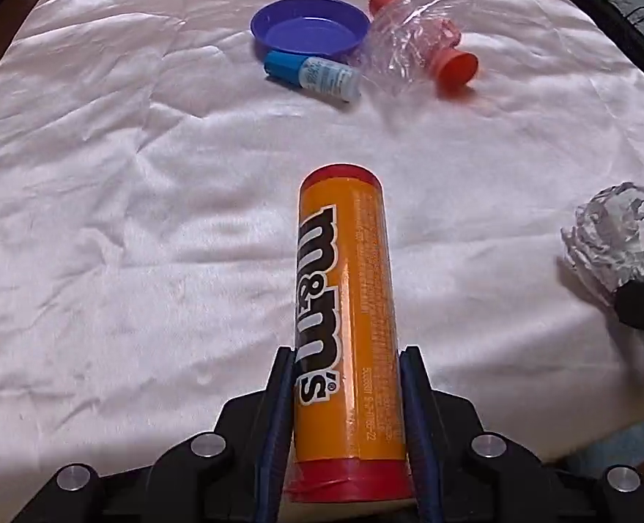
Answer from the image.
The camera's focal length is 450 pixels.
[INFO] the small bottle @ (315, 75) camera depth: 23.0 centimeters.
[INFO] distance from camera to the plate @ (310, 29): 27.7 centimeters.
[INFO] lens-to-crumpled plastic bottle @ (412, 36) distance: 22.1 centimeters.
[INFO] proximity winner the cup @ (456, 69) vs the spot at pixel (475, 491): The spot at pixel (475, 491).
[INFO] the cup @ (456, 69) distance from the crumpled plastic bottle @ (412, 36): 3.5 centimeters.
